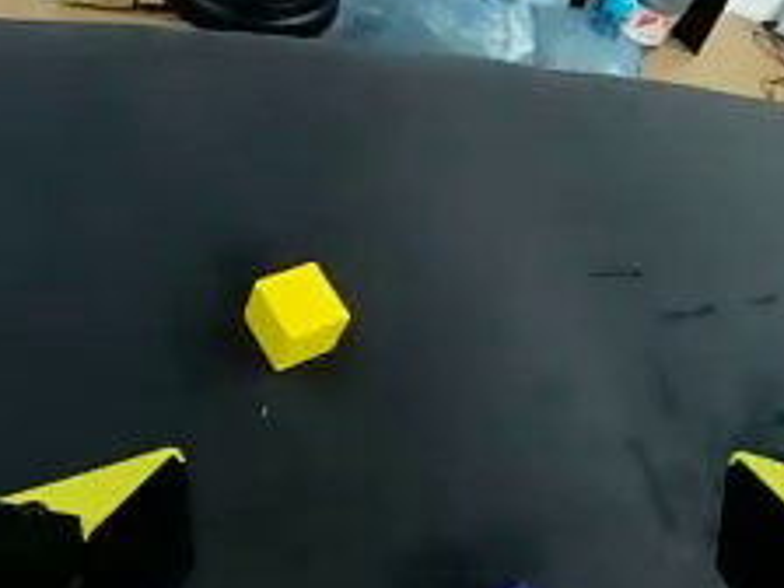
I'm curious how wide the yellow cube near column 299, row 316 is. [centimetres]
About 3.8cm.
